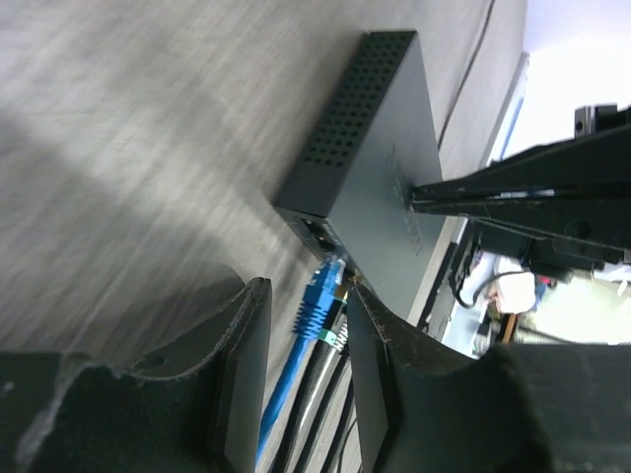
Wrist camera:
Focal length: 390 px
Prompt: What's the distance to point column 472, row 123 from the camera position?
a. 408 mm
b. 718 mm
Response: a

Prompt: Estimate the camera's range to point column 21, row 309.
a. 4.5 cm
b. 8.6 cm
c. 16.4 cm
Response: b

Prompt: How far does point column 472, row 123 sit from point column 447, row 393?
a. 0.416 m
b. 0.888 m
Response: a

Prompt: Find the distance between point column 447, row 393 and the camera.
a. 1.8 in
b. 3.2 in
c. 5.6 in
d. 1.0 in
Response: a

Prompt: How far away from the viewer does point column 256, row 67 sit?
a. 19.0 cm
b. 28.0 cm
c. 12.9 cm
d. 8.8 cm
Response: c

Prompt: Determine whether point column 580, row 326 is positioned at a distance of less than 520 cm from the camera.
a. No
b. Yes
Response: b

